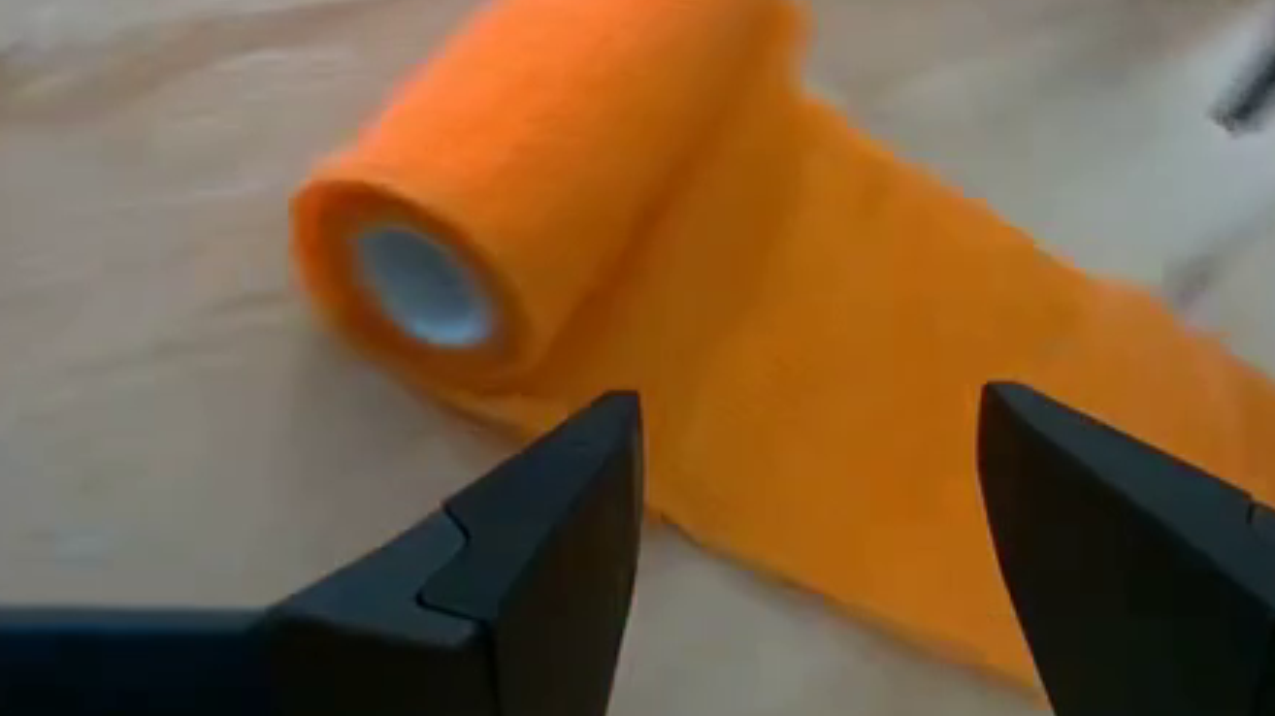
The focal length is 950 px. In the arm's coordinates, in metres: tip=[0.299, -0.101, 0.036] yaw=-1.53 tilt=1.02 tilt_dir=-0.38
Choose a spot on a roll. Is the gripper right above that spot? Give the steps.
Roll: at (601, 222)
Going straight down, the gripper lands at: (613, 521)
Error right in the picture ~ -0.020 m
Error up in the picture ~ 0.031 m
Picture right, in the arm's axes = (cos(yaw), sin(yaw)) = (cos(-1.53), sin(-1.53)) = (0.041, -0.999)
Picture up, in the arm's axes = (-sin(yaw), cos(yaw)) = (0.999, 0.041)
Move = error right * picture right + error up * picture up = -0.020 * (0.041, -0.999) + 0.031 * (0.999, 0.041) = (0.030, 0.021) m
Target = tip + move = (0.299, -0.101) + (0.030, 0.021) = (0.329, -0.080) m
Length of the move = sqrt(0.030**2 + 0.021**2) = 0.037 m
Lined up (within 0.02 m)? 0.037 >= 0.02, so no
